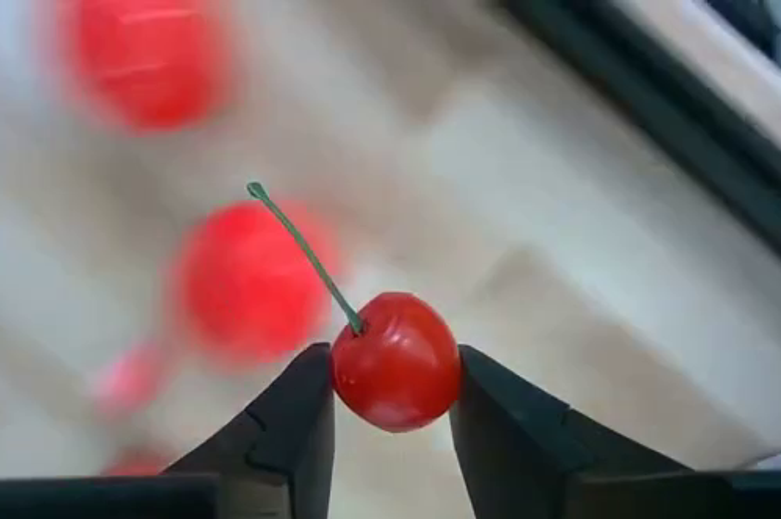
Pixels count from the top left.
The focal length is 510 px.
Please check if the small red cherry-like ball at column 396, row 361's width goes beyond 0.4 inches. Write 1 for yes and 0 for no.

1

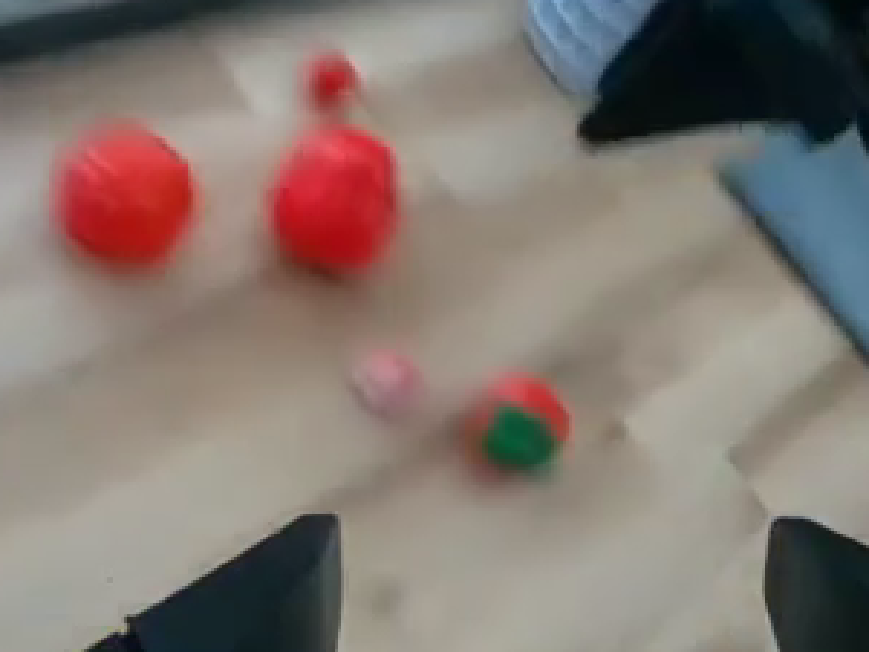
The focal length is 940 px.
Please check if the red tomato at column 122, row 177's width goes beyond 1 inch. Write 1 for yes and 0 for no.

1

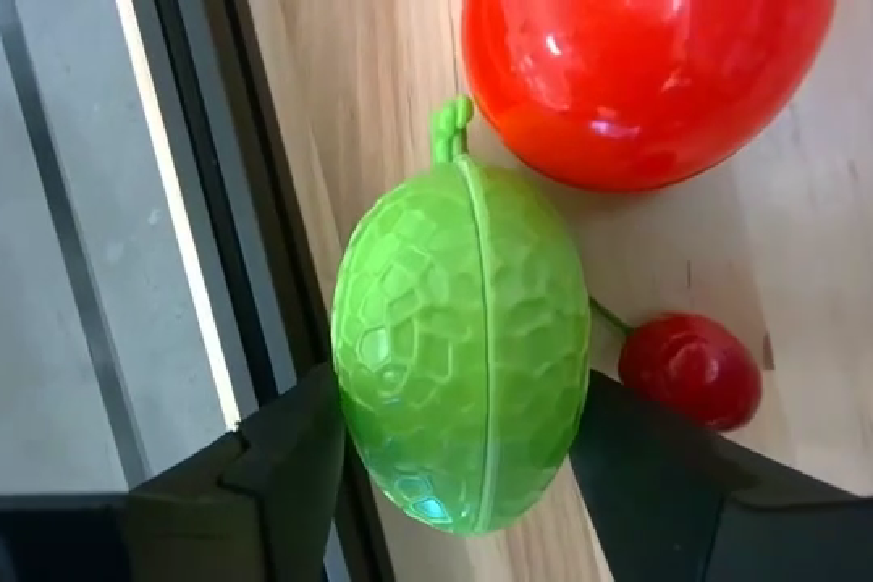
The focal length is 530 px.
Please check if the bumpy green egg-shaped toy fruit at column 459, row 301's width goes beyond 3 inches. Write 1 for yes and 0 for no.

0

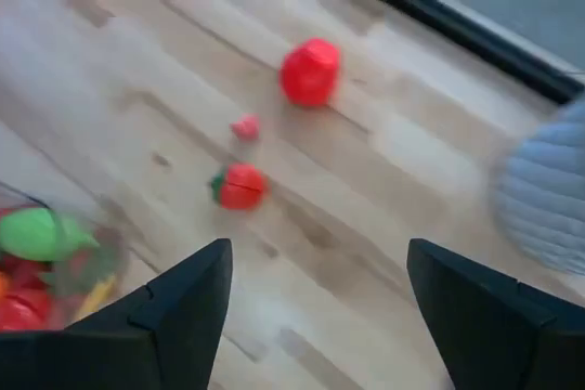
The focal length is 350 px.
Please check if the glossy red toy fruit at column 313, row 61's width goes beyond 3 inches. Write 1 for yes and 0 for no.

0

